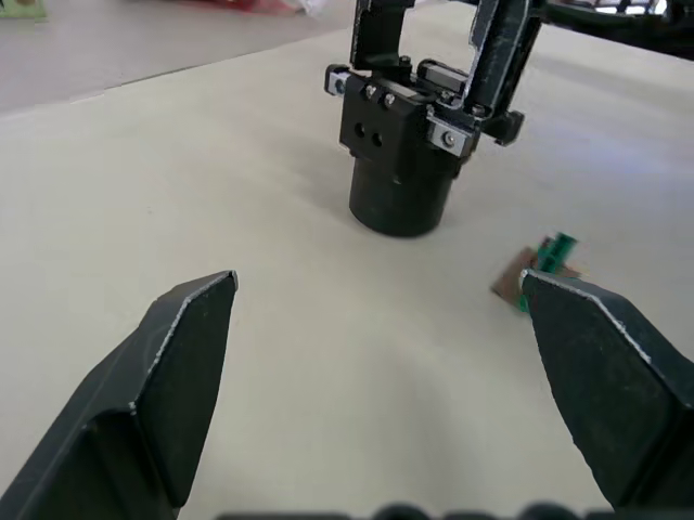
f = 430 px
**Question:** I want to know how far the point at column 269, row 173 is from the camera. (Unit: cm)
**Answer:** 24.1 centimetres

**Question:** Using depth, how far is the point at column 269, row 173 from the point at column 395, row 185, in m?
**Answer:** 0.086 metres

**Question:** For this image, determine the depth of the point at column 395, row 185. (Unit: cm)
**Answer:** 18.8 centimetres

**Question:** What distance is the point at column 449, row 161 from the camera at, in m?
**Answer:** 0.182 metres

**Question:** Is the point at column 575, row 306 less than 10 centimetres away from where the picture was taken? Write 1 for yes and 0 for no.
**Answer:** 1

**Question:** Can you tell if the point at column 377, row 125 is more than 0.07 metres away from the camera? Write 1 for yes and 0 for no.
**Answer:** 1

